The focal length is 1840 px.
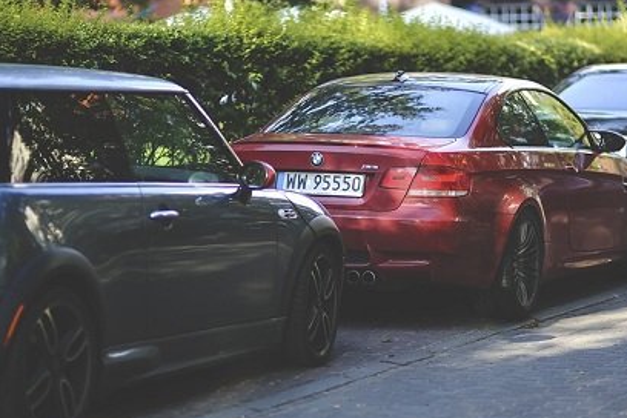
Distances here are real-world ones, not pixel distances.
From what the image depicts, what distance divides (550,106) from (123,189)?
550 cm

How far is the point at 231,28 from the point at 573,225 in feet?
13.4

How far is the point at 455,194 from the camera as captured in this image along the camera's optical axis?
10545mm

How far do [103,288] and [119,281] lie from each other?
0.13 metres

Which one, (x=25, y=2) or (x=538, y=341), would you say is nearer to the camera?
(x=538, y=341)

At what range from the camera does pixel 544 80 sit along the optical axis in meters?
21.7

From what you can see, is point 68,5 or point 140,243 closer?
point 140,243

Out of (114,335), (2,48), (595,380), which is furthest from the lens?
(2,48)

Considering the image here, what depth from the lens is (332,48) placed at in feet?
53.2

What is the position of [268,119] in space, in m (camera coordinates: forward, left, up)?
(15.45, 0.38, 0.75)

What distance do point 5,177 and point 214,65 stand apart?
777cm

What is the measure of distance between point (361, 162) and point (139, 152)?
2881 millimetres

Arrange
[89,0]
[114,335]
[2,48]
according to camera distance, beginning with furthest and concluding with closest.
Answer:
[89,0] > [2,48] > [114,335]

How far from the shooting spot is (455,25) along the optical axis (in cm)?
2051

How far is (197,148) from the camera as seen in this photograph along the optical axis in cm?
850

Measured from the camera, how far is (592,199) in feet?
40.7

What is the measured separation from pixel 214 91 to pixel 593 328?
482 cm

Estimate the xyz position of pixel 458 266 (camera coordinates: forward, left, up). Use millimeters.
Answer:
(10616, -837, -332)

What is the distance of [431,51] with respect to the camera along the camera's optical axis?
59.5 ft

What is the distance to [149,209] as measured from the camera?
25.3 ft

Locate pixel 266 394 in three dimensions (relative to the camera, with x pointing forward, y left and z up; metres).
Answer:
(8.55, 0.22, -0.86)

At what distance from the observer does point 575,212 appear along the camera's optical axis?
39.6 ft

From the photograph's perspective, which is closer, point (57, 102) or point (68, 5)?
point (57, 102)
